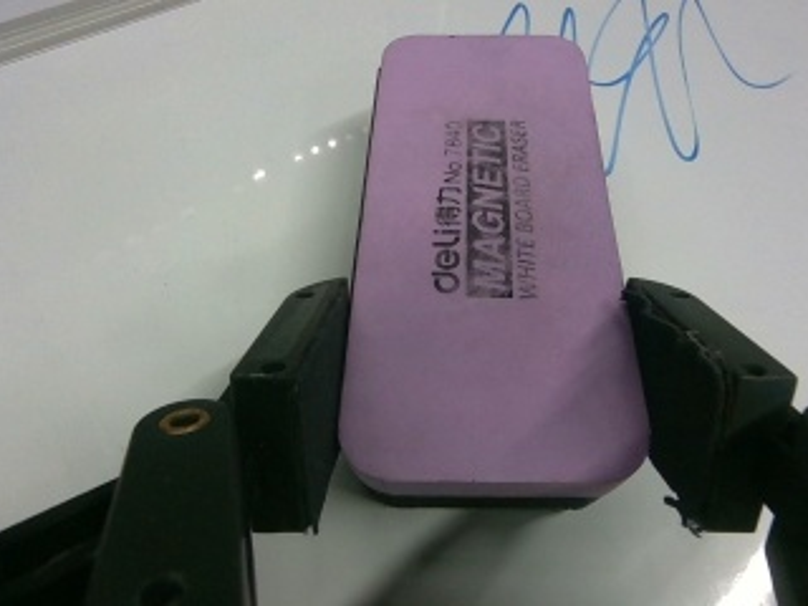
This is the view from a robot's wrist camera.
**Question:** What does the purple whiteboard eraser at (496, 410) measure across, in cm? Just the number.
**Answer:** 4.4

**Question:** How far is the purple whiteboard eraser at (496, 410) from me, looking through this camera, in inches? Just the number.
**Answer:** 3.2

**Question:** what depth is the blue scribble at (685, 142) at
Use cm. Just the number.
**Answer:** 17.3

